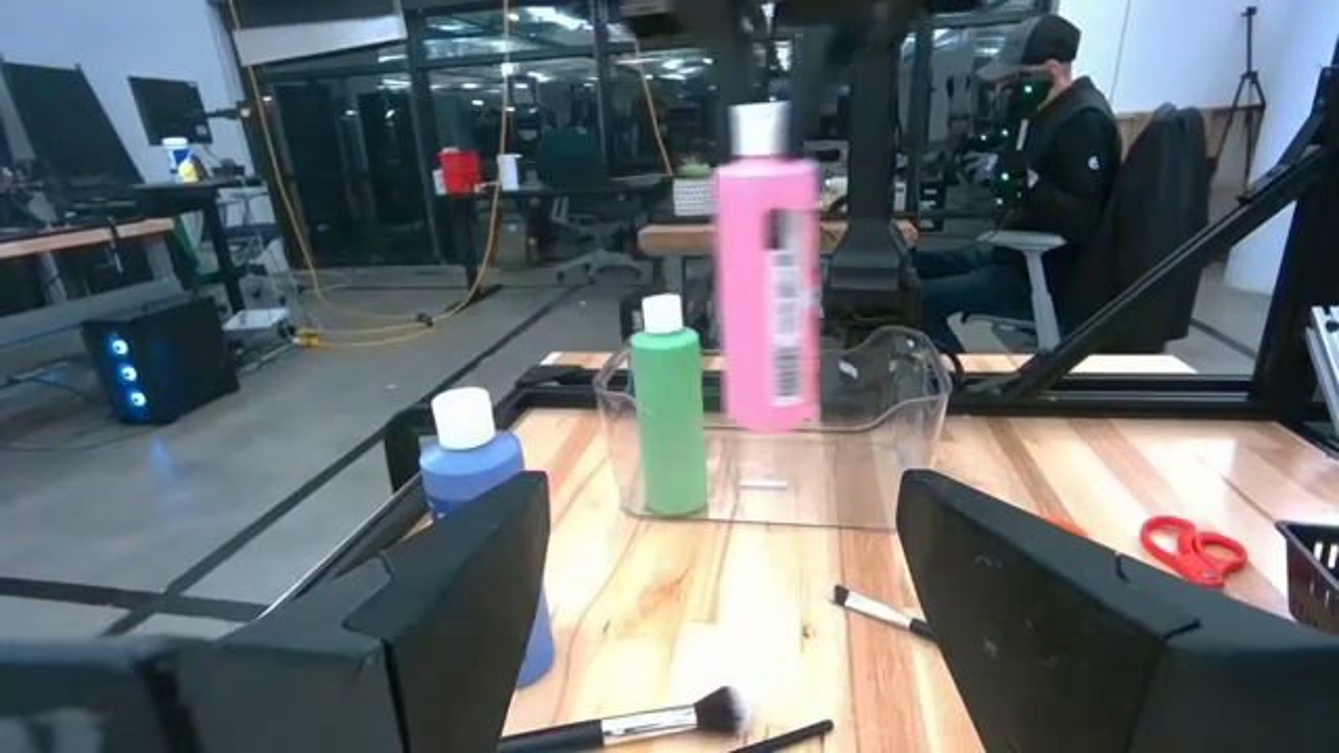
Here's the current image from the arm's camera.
Quick check: width of the pink bottle seen at x=766, y=293? -> The estimated width of the pink bottle seen at x=766, y=293 is 4.9 centimetres.
Along whichever side is longest, how long is the pink bottle seen at x=766, y=293? -> The true length of the pink bottle seen at x=766, y=293, not its pixel size, is 16.3 centimetres.
What distance separates the green bottle seen at x=670, y=408 from the camera? -> Measured from the camera, the green bottle seen at x=670, y=408 is 48.0 centimetres away.
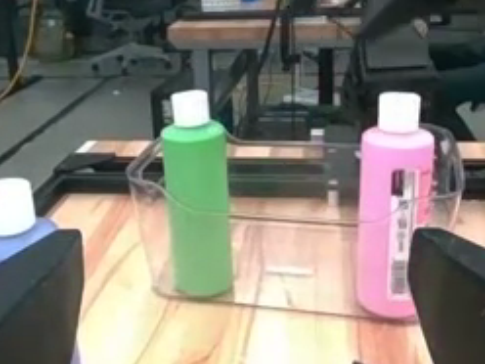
Quick check: width of the green bottle? -> The estimated width of the green bottle is 4.8 centimetres.
Along whichever side is longest, how long is the green bottle? -> The true length of the green bottle, not its pixel size, is 16.7 centimetres.
What distance separates the green bottle from the camera? -> Measured from the camera, the green bottle is 48.6 centimetres away.
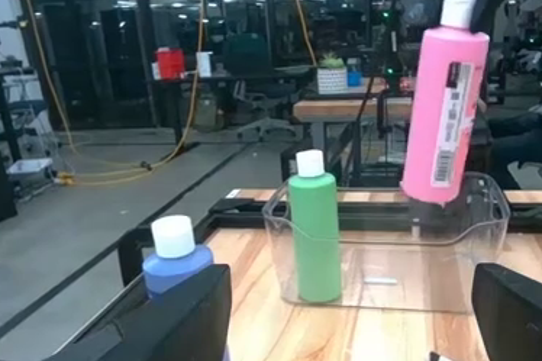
What distance separates the pink bottle seen at x=445, y=97 from the camera? -> Measured from the camera, the pink bottle seen at x=445, y=97 is 35.7 centimetres away.
